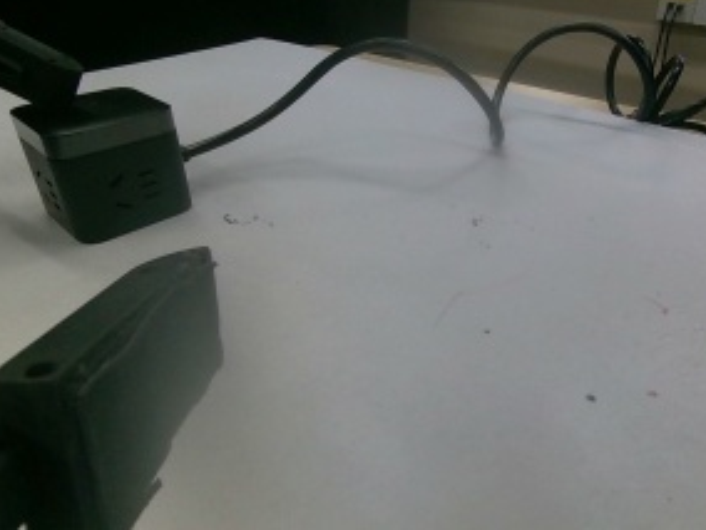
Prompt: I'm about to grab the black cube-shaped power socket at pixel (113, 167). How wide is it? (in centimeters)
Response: Probably around 7.0 cm.

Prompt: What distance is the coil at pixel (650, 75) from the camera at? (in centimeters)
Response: 43.0 cm from the camera.

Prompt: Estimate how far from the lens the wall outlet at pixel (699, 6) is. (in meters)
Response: 1.286 m.

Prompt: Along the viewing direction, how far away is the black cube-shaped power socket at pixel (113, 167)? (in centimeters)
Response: It's about 25.3 cm away.

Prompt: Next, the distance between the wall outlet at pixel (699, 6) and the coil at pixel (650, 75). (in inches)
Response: It's about 42.1 in.

